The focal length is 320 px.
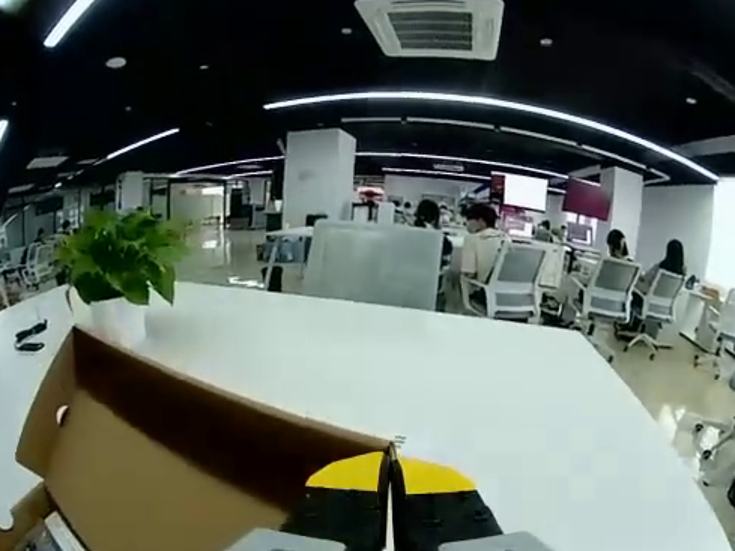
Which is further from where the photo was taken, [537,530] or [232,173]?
[232,173]

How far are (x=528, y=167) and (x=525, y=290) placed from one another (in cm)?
404.5

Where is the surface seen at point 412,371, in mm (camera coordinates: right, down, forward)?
(85, 181, 574)

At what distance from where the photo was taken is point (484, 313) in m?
2.281

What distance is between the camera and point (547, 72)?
92.10 inches

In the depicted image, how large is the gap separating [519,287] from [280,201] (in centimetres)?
469.6

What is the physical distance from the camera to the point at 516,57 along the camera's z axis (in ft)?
7.355

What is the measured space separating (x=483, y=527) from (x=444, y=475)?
1.21 inches

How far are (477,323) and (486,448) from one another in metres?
0.524

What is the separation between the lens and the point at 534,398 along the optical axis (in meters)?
0.478

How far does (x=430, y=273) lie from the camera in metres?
0.981

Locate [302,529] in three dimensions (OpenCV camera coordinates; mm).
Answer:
(-17, 60, 57)

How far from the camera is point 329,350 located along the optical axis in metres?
0.647

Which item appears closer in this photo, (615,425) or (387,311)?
(615,425)

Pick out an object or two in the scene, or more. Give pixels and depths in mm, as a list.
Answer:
- potted plant [122, 263]: 519 mm

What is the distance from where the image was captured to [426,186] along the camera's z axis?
5.531 meters

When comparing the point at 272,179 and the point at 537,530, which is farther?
the point at 272,179

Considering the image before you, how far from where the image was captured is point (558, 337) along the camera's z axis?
2.522 feet
